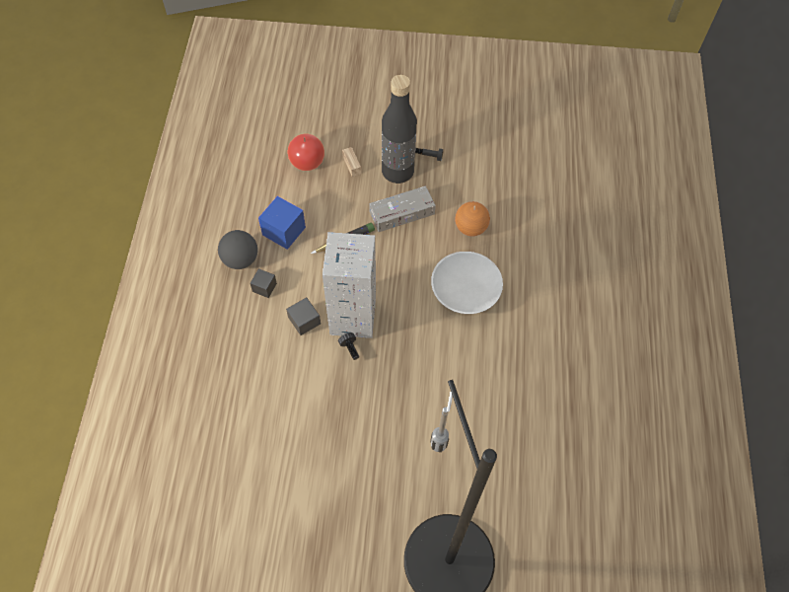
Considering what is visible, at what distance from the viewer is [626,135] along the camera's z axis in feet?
5.104

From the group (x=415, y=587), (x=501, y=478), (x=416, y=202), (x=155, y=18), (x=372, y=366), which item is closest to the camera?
(x=415, y=587)

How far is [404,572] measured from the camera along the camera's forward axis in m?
1.171

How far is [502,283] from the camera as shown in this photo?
53.85 inches

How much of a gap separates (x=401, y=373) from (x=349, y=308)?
0.479ft

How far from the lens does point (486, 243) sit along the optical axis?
143.7 cm

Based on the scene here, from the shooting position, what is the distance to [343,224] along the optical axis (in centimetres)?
145.1

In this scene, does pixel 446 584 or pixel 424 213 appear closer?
pixel 446 584

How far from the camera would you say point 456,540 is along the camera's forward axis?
1027mm

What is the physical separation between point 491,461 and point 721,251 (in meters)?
0.884

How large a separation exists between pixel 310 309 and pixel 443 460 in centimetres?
32.2

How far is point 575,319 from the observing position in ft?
4.490

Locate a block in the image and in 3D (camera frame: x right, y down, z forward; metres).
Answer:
(282, 222), at (-0.189, -0.124, 1.386)

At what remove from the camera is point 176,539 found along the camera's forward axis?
3.900 ft

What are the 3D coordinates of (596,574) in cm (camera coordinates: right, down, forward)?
(28.9, 39.9, 117.4)

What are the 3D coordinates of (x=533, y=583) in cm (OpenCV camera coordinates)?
(19.7, 40.9, 116.7)

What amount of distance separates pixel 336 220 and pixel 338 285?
285 mm

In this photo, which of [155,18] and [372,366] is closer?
[372,366]
